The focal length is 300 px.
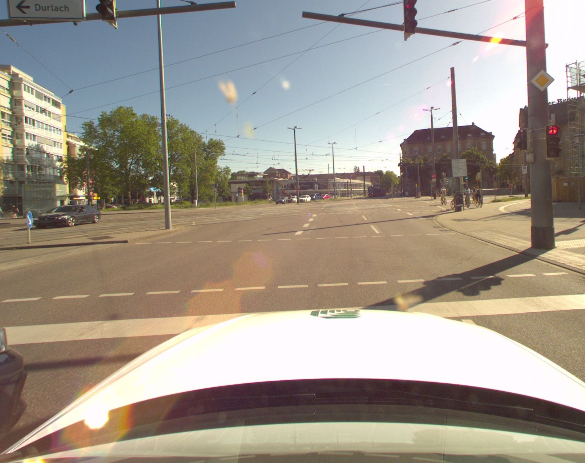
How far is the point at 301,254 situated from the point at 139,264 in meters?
3.83

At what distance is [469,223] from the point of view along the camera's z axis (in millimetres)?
13271

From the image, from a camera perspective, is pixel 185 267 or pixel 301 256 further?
pixel 301 256

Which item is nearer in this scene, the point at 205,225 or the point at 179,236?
the point at 179,236

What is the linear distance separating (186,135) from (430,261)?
241ft

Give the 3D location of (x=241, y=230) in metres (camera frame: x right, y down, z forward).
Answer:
(-2.24, -0.10, 14.57)

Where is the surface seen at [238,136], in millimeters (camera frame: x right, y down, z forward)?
(-3471, -6284, 20224)

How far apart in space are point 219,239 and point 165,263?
161 inches

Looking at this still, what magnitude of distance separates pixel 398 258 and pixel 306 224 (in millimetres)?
9912

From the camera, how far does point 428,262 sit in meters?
6.51

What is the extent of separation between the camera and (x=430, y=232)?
1134 cm

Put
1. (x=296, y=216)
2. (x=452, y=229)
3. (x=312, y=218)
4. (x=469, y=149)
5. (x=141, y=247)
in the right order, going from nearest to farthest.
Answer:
(x=141, y=247) → (x=452, y=229) → (x=312, y=218) → (x=296, y=216) → (x=469, y=149)

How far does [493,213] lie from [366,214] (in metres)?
8.14

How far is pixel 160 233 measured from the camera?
523 inches

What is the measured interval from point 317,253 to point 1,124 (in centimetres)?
6632

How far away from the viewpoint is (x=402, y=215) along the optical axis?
19303mm

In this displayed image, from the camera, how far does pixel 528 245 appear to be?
769 cm

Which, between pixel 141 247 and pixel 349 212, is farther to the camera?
pixel 349 212

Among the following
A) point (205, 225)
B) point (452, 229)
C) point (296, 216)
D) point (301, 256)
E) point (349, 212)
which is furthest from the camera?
point (349, 212)

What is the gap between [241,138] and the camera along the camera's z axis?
809 inches

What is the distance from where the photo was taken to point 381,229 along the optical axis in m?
13.2

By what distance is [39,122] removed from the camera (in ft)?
195

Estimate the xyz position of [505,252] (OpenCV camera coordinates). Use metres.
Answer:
(5.42, 0.56, 7.15)
